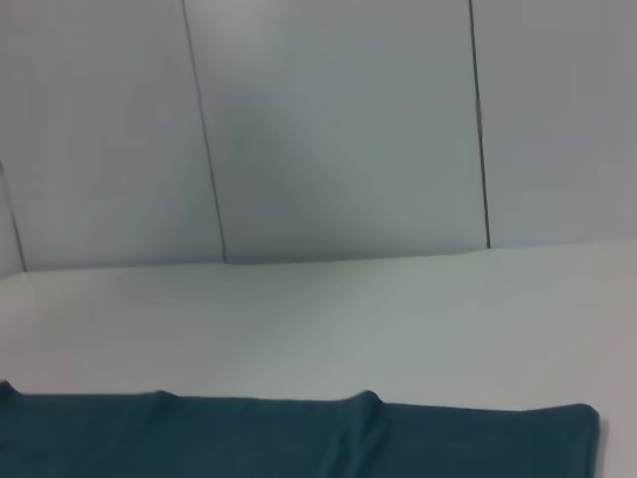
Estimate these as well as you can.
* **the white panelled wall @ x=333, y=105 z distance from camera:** 0.95 m
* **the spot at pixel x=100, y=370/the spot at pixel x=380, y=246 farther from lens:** the spot at pixel x=380, y=246
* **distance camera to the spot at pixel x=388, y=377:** 0.61 m
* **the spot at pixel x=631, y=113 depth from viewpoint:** 0.86 m
